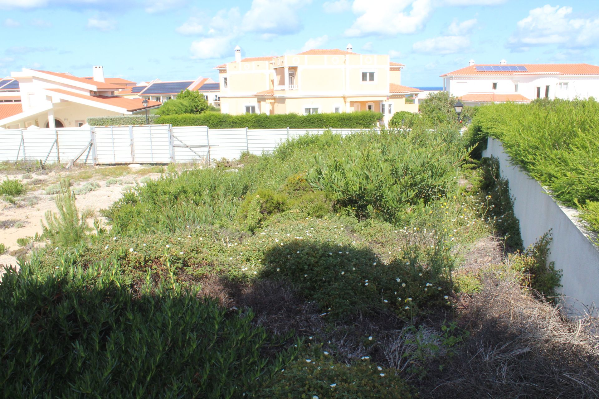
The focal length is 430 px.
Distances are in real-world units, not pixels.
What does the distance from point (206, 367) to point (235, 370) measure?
33cm

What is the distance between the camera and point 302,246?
17.8 feet

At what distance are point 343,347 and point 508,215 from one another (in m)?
5.50

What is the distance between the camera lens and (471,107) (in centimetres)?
3650

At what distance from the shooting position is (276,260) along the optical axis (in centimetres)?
528

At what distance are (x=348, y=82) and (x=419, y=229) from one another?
3234 centimetres

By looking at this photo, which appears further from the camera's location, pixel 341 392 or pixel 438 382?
pixel 438 382

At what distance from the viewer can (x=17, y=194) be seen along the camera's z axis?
14492 millimetres

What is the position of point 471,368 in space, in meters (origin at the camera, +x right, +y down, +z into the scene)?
(1.31, 1.28, 3.25)

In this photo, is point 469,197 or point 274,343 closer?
point 274,343

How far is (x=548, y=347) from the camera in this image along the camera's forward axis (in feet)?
11.0

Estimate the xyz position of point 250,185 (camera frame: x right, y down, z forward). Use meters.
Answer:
(-1.24, -0.36, 10.96)

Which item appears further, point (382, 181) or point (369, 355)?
point (382, 181)

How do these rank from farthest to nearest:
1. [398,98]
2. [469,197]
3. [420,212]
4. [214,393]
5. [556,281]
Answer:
[398,98], [469,197], [420,212], [556,281], [214,393]

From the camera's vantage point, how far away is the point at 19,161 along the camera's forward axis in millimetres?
20562

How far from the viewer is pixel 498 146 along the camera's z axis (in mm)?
11914

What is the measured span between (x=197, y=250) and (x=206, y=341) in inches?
99.4

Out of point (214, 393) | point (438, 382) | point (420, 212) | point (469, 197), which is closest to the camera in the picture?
point (214, 393)

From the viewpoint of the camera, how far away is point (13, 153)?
68.6 feet

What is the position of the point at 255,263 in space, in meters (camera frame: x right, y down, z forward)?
(-0.57, 0.83, 5.52)

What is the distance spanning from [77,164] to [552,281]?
68.3 ft

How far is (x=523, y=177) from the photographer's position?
7449 mm

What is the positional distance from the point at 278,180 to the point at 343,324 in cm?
678
